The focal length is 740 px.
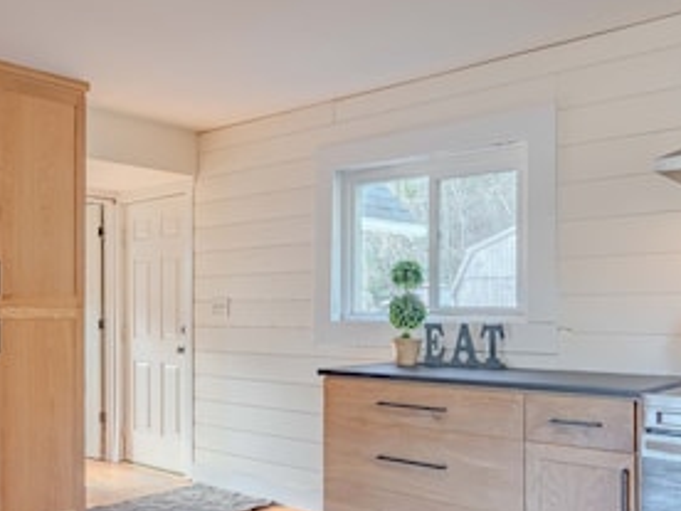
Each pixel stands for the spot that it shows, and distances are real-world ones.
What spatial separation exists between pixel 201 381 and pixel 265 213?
48.4 inches

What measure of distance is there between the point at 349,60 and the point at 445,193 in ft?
2.76

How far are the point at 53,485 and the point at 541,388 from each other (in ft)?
8.10

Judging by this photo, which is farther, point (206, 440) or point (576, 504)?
point (206, 440)

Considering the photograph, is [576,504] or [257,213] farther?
[257,213]

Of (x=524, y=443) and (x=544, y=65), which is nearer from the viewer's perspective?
(x=524, y=443)

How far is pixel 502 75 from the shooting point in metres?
3.61

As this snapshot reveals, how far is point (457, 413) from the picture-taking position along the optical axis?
9.77ft

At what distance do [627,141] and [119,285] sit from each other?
147 inches

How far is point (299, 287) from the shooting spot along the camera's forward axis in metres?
4.35

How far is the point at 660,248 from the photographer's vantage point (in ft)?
10.0

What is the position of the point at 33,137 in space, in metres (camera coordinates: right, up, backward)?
(-1.54, 0.59, -3.69)

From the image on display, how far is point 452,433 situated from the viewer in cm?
298

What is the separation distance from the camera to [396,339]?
3666mm

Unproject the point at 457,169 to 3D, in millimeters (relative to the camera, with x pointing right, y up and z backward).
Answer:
(592, 432, -3839)

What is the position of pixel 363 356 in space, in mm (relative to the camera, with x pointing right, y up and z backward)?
(124, -562, -4039)

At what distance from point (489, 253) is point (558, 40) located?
101 cm

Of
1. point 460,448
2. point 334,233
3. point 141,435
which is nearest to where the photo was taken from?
point 460,448

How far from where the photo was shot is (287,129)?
4498 millimetres

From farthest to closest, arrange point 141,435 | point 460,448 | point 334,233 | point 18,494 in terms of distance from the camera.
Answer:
1. point 141,435
2. point 334,233
3. point 18,494
4. point 460,448

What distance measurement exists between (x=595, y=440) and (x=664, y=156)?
109 cm

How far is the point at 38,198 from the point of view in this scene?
12.1ft

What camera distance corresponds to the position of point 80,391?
3791 millimetres
